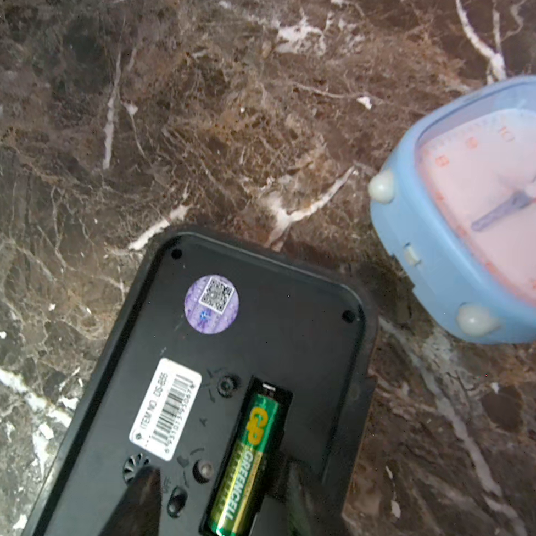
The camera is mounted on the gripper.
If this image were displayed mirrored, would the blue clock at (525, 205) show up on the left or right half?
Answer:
Left
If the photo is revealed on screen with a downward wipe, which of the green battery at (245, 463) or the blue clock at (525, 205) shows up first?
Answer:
The blue clock
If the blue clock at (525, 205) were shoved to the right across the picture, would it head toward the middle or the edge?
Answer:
The edge
